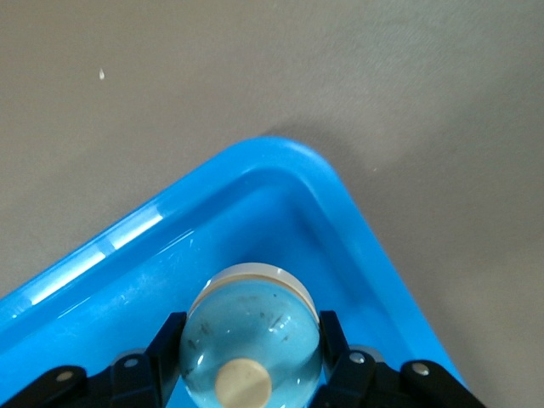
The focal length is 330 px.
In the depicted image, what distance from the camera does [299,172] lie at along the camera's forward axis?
14.5cm

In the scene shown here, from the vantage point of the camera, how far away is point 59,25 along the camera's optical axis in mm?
170

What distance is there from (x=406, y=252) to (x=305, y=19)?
135 mm

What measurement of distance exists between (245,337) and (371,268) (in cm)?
6.7

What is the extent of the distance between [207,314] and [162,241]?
60 mm

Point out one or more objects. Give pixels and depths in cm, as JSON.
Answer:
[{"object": "pale blue bell", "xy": [251, 332], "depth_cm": 11.9}]

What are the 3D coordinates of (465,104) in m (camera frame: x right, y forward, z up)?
(0.099, 0.169, 0.052)

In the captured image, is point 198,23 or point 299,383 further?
point 198,23

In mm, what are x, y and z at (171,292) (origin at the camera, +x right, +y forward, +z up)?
(-58, 186, -49)

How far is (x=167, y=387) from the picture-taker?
123mm

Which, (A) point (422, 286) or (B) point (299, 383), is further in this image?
(A) point (422, 286)

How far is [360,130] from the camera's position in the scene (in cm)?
17.3

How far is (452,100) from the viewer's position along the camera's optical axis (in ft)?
0.554

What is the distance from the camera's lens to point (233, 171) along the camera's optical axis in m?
0.144

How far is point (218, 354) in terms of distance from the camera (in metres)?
0.118

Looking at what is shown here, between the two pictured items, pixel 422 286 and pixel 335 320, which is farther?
pixel 422 286

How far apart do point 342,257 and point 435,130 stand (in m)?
0.083

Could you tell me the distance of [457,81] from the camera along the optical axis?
0.167 m
